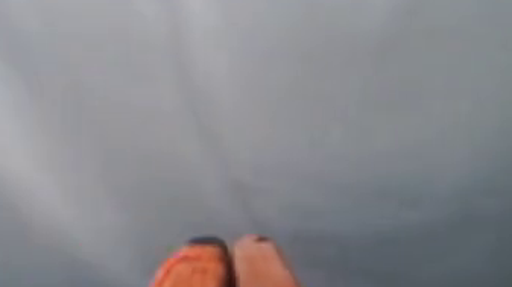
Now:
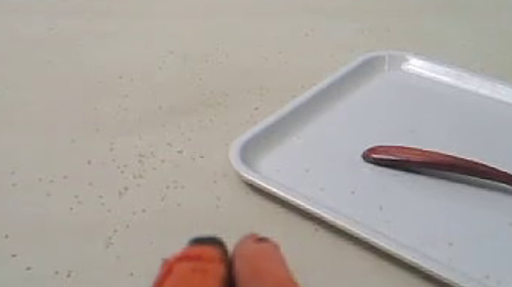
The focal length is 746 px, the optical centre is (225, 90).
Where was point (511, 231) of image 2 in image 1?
out of view
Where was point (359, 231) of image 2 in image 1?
out of view
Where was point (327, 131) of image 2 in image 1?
out of view
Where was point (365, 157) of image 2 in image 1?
out of view
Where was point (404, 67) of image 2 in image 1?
out of view
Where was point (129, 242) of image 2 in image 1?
out of view
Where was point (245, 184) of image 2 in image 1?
out of view
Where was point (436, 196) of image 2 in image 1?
out of view
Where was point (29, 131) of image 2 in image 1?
out of view
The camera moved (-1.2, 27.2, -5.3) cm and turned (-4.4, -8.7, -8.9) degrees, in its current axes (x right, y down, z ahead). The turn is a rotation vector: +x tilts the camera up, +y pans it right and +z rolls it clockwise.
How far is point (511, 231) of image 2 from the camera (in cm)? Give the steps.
Match in image 1: out of view, so can't triangulate
Depth by eye ≈ 39.3 cm
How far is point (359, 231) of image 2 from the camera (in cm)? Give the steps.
Match in image 1: out of view, so can't triangulate
Depth by eye ≈ 38.6 cm
